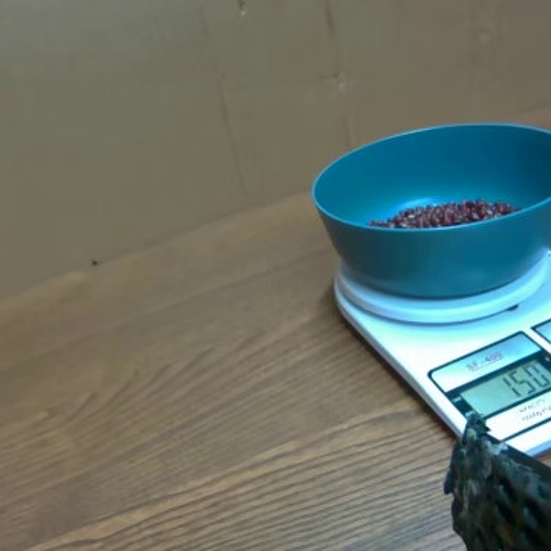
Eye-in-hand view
the bowl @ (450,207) left or right of hand ... Right.
gripper approach distance the bowl ... 0.303 metres.
